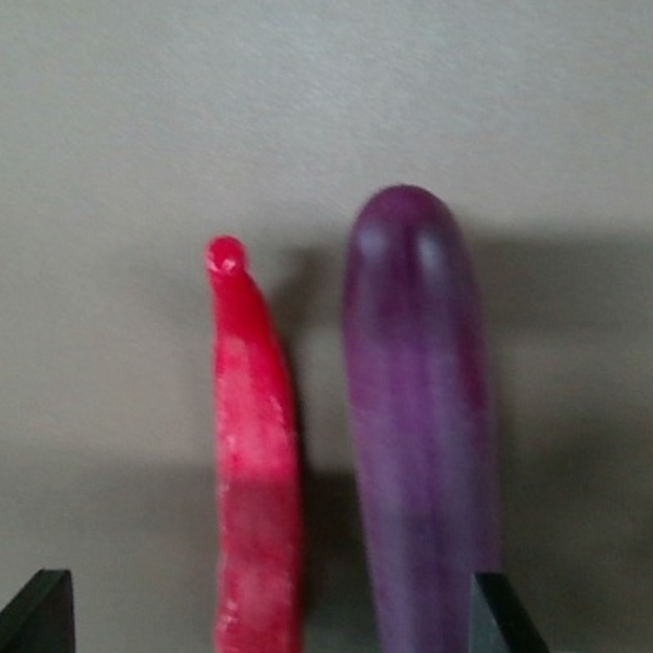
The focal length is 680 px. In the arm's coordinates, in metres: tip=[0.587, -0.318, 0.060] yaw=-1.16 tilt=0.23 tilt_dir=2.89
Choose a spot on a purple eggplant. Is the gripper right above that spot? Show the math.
Purple eggplant: pixel (424, 448)
Where the gripper would land: (315, 459)
Error right in the image ≈ 0.036 m
Error up in the image ≈ 0.023 m
Image right, in the arm's axes = (cos(yaw), sin(yaw)) = (cos(-1.16), sin(-1.16)) = (0.399, -0.917)
Image up, in the arm's axes = (-sin(yaw), cos(yaw)) = (0.917, 0.399)
Move = error right · image right + error up · image up = 0.036 · (0.399, -0.917) + 0.023 · (0.917, 0.399) = (0.035, -0.024) m
Target = tip + move = (0.587, -0.318) + (0.035, -0.024) = (0.622, -0.342) m
Distance to move = √(0.035² + (-0.024)²) = 0.042 m
Lined up (within 0.02 m)? 0.042 ≥ 0.02, so no
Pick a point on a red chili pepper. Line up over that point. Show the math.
Red chili pepper: pixel (256, 501)
Where the gripper would land: (315, 459)
Error right in the image ≈ -0.017 m
Error up in the image ≈ -0.007 m
Image right, in the arm's axes = (cos(yaw), sin(yaw)) = (cos(-1.16), sin(-1.16)) = (0.399, -0.917)
Image up, in the arm's axes = (-sin(yaw), cos(yaw)) = (0.917, 0.399)
Move = error right · image right + error up · image up = -0.017 · (0.399, -0.917) + (-0.007) · (0.917, 0.399) = (-0.013, 0.013) m
Target = tip + move = (0.587, -0.318) + (-0.013, 0.013) = (0.574, -0.305) m
Distance to move = √((-0.013)² + 0.013²) = 0.018 m
Lined up already (within 0.02 m)? 0.018 < 0.02, so yes
